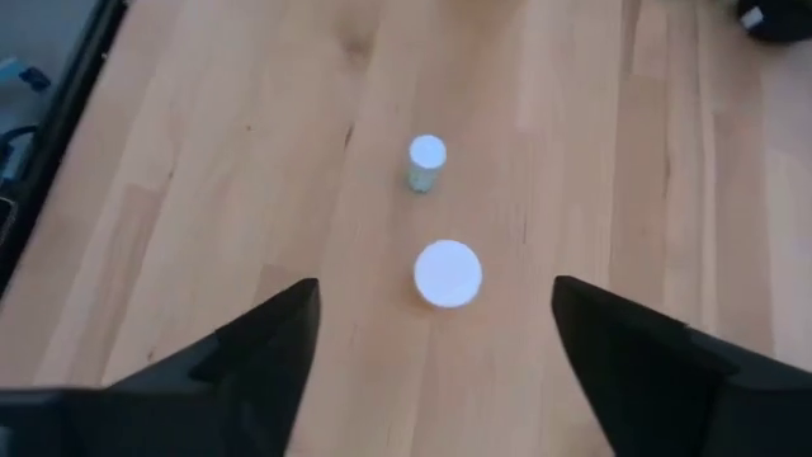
1. is a 0.7 inches opening between the fingers too small for the white cap at (447, 265)?
a) Yes b) No
a) Yes
2. To get the small bottle at (426, 150) to the white cap at (447, 265), which way does it have to go in the frame: down or up?
a) up b) down
b) down
